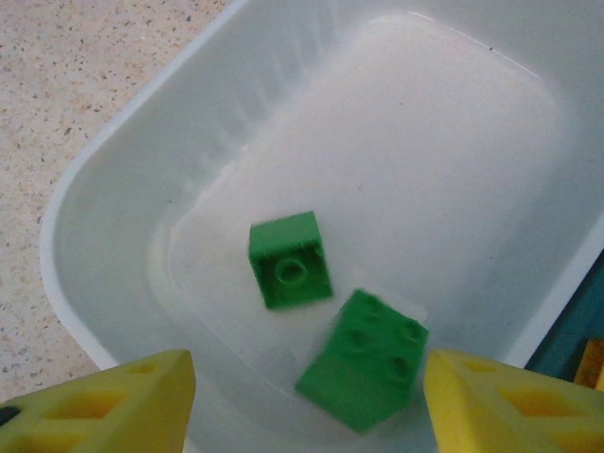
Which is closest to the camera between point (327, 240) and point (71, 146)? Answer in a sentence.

Between point (327, 240) and point (71, 146), the lens is nearest to point (327, 240).

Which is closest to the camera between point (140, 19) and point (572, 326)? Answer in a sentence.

Between point (140, 19) and point (572, 326), the lens is nearest to point (572, 326).

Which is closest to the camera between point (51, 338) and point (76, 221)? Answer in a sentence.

Between point (51, 338) and point (76, 221), the lens is nearest to point (76, 221).

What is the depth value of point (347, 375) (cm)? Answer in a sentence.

The camera sees point (347, 375) at a depth of 13.4 cm.

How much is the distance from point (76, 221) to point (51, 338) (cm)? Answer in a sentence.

In the real scene, point (76, 221) and point (51, 338) are separated by 8.7 cm, point to point.

